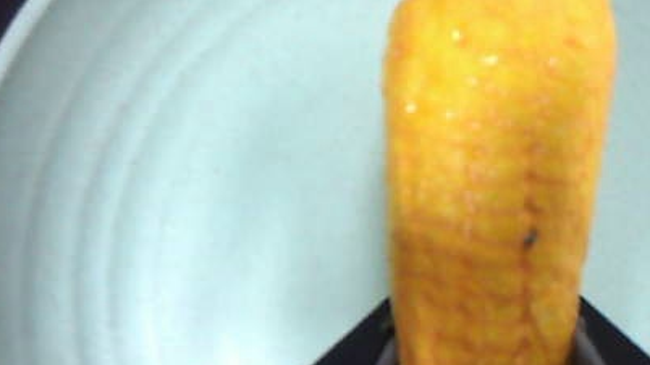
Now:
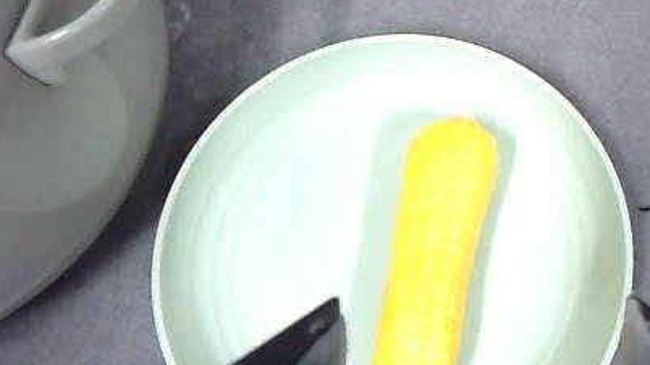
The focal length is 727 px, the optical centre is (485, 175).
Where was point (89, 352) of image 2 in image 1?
out of view
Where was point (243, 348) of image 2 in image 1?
out of view
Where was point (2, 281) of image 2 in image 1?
out of view
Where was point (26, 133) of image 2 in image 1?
out of view
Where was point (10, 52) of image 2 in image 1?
out of view
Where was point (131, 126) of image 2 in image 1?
out of view
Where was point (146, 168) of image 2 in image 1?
out of view
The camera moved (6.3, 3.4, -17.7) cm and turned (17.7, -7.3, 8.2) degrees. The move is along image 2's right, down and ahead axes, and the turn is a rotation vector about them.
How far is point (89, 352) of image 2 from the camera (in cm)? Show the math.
In image 1: out of view, so can't triangulate
Estimated depth ≈ 31.5 cm
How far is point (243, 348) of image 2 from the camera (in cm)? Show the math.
In image 1: out of view, so can't triangulate
Estimated depth ≈ 31.0 cm
